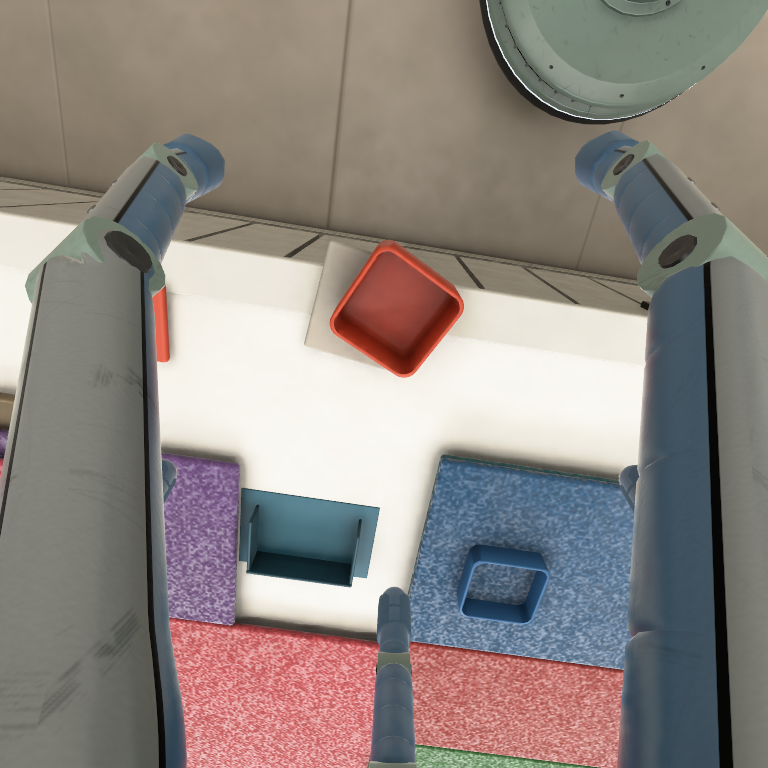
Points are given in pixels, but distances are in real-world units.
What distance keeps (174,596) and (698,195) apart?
0.526 meters

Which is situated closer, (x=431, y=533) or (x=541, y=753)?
(x=431, y=533)

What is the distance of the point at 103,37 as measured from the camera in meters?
0.940

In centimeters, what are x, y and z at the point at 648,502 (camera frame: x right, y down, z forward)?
(2.7, 1.2, 4.8)

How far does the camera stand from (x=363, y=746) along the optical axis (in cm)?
55.2

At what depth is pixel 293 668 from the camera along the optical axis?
499 mm

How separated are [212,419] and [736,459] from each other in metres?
0.398

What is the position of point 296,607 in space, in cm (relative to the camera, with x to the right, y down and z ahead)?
(-9.2, 23.6, 48.5)

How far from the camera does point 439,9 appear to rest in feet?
2.970

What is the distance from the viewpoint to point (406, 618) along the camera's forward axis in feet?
0.648

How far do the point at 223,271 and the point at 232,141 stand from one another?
2.723 ft

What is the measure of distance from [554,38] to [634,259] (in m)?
0.558

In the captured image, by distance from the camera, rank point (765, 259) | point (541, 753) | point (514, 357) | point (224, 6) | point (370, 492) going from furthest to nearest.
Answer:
point (224, 6) → point (541, 753) → point (370, 492) → point (514, 357) → point (765, 259)

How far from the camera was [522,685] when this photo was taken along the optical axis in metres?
0.490

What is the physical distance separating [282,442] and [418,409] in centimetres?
12.3

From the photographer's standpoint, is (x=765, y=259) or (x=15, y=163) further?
(x=15, y=163)

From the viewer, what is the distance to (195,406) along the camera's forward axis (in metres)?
0.393

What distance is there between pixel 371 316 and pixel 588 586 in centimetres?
32.6

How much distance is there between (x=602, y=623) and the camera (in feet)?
1.477

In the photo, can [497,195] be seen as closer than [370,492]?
No

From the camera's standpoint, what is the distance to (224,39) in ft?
3.069

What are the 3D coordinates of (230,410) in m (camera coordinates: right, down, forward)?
(-0.131, 0.023, 0.393)

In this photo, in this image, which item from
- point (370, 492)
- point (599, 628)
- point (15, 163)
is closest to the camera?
point (370, 492)
